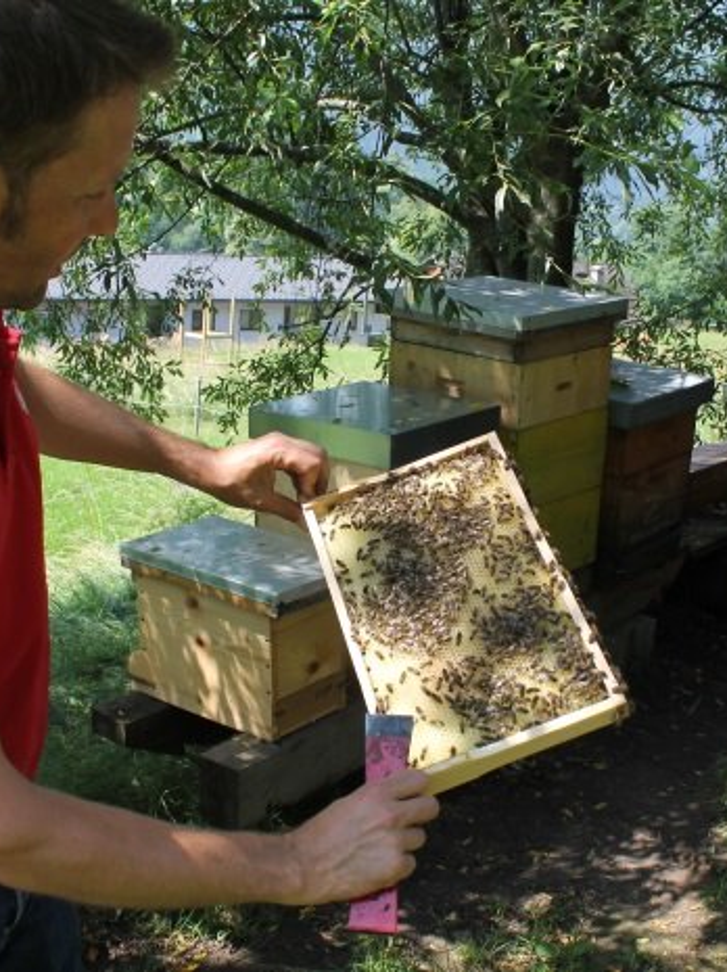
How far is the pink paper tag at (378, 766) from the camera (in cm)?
191.6
